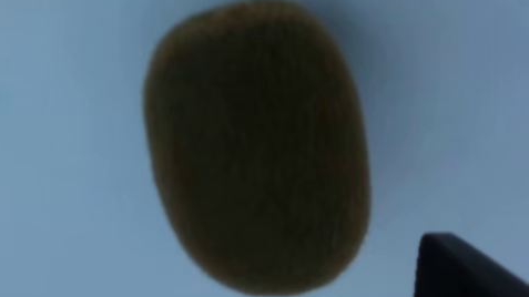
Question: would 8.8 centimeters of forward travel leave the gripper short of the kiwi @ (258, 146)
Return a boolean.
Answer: false

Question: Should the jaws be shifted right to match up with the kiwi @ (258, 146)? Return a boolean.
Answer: true

